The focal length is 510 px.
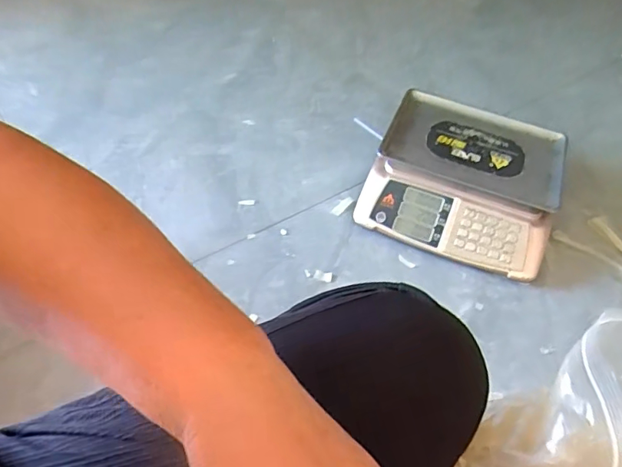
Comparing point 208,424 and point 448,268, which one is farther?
point 448,268

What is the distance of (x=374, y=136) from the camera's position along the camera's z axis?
1173mm

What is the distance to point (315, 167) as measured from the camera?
1.083 metres

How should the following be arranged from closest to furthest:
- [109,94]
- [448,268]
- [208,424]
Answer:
[208,424] → [448,268] → [109,94]

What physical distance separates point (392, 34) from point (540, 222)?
0.712 metres

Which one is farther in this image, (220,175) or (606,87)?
(606,87)

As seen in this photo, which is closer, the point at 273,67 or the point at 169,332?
the point at 169,332

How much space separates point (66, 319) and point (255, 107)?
3.347ft

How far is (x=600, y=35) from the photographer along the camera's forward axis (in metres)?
1.548

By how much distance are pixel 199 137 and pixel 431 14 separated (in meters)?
0.815

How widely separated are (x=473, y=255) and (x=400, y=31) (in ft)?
2.439

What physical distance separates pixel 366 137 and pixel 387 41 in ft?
1.202

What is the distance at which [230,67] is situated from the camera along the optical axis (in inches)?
49.73

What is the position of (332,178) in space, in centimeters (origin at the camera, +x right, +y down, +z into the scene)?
(4.4, -11.3, 105.9)

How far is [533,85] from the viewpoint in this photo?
4.435ft

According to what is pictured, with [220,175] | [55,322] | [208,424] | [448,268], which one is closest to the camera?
[208,424]

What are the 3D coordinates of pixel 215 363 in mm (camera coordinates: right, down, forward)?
(-38, 52, 206)

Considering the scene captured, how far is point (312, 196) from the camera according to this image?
1.025m

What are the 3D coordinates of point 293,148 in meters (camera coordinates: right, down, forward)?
(-0.038, -0.186, 1.127)

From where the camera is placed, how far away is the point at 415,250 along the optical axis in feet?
3.096

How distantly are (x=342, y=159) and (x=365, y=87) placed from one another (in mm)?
280

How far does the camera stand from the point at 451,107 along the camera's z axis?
1.077 meters

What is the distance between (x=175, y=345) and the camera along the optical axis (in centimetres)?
21.0
